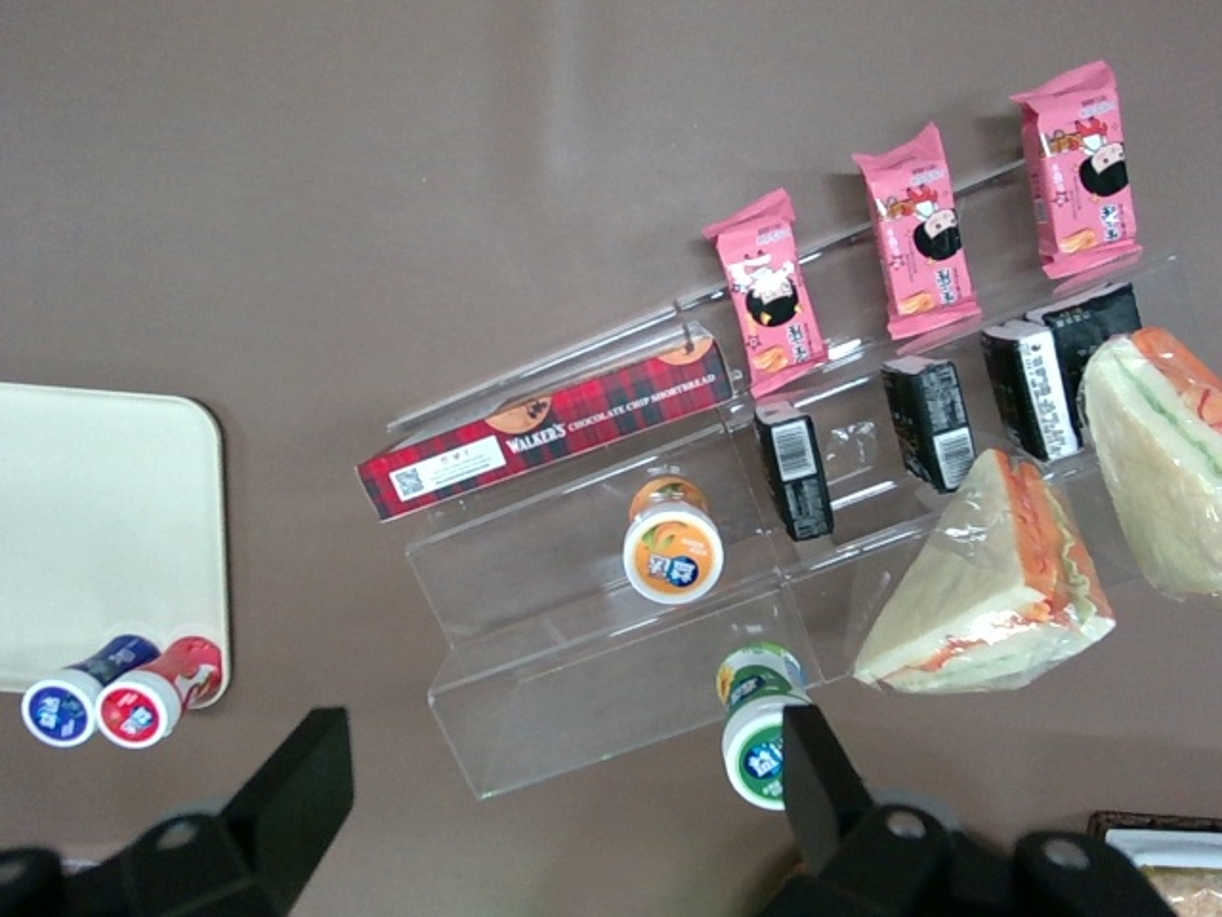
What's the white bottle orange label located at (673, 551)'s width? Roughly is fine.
0.05m
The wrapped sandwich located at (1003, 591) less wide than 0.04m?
Nope
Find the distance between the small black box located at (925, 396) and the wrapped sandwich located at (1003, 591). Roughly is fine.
0.13m
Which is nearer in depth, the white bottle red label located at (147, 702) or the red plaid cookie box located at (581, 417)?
The red plaid cookie box
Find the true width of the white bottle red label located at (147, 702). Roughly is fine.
0.04m
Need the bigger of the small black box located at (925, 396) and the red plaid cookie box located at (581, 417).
The red plaid cookie box
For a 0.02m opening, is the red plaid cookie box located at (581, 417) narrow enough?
Nope
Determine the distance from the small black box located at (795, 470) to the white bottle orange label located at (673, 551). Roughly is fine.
0.08m
